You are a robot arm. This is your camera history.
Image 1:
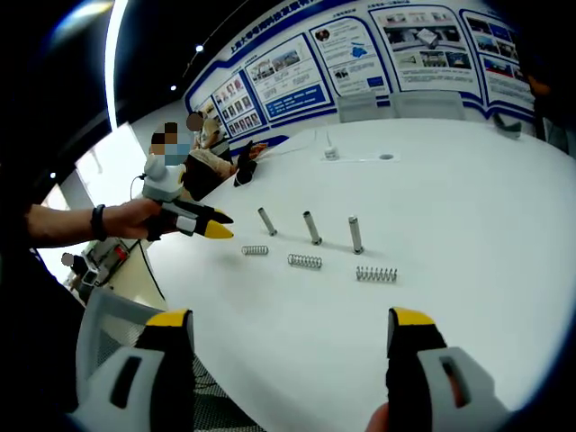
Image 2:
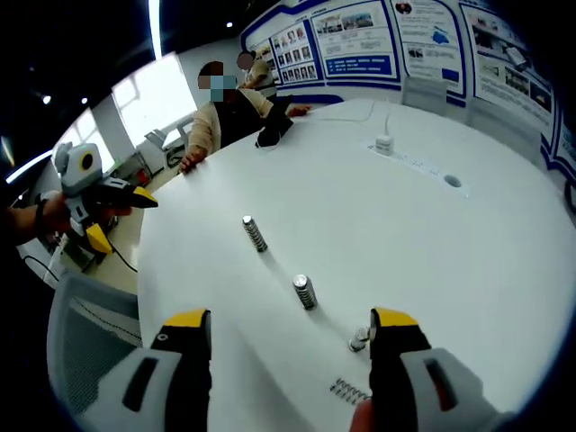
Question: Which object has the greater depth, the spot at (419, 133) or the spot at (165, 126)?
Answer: The spot at (165, 126)

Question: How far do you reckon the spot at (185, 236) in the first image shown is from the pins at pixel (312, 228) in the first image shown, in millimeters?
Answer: Approx. 441 mm

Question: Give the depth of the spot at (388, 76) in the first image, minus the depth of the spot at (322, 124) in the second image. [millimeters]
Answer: 734 mm

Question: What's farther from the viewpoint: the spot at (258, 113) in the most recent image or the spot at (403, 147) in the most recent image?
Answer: The spot at (258, 113) in the most recent image

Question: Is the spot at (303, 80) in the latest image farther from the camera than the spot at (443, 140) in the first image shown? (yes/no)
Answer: Yes

